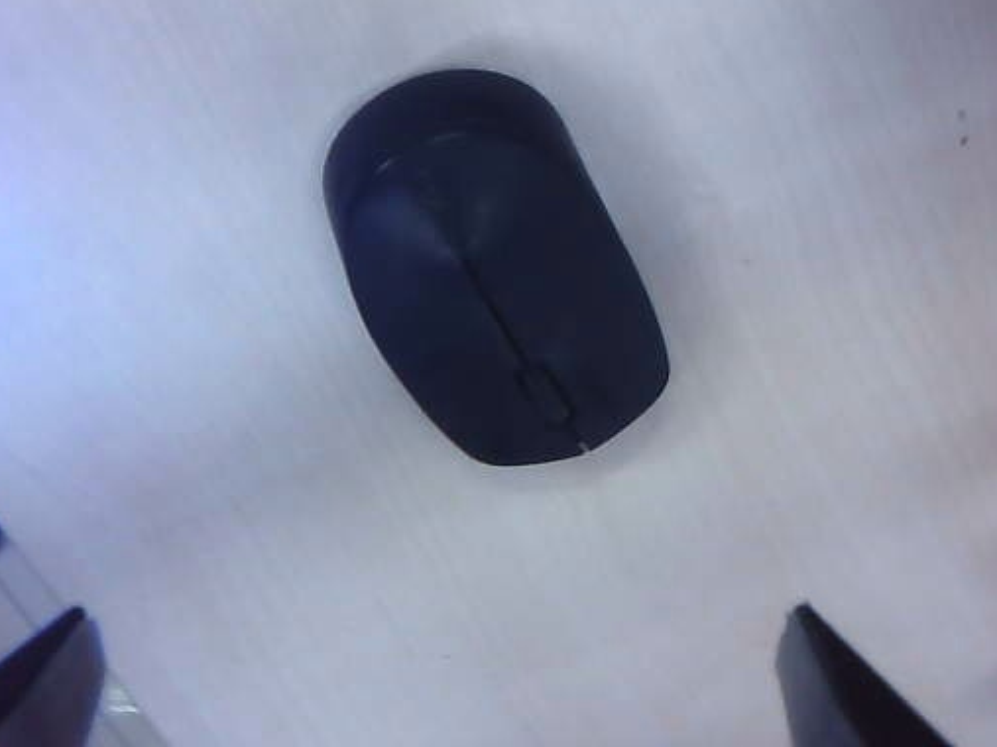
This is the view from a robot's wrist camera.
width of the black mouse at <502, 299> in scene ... 2.4 inches
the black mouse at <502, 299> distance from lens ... 7.7 inches
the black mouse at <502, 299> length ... 3.8 inches
